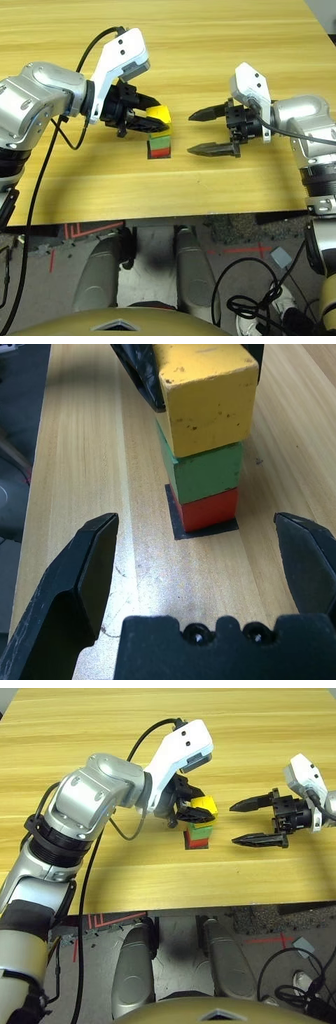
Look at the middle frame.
Distance of the spot at pixel [215, 491] from the lens?
approximately 0.175 m
distance from the green block at [208, 472] to the red block at [211, 509]?
approximately 0.038 m
what depth is the green block at [208, 472] at
approximately 0.160 m
What is the depth value of the spot at pixel [233, 518]?
approximately 0.211 m
From the camera's point of view, how much farther is the spot at pixel [214, 545] than the spot at pixel [321, 592]?
approximately 0.117 m
